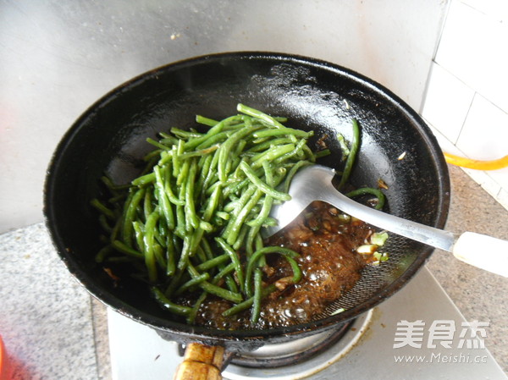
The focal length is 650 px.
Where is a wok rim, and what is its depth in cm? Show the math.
Pixel: (243, 335)
Edge pixels: (53, 244), (446, 179)
Apparent size = √((446 − 53)² + (244 − 179)²) = 398 px
Real size ≈ 28.1 cm
Distance = focal length × real size ÷ apparent size = 650 × 28.1 ÷ 398 = 45.9 cm
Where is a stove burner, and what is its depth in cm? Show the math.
Pixel: (291, 349)
Edge pixels: (232, 363), (353, 323)
Apparent size = √((353 − 232)² + (363 − 323)²) = 127 px
Real size ≈ 10.5 cm
Distance = focal length × real size ÷ apparent size = 650 × 10.5 ÷ 127 = 53.7 cm
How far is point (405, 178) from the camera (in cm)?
54.9
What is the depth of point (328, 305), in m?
0.511
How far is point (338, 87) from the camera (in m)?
0.591
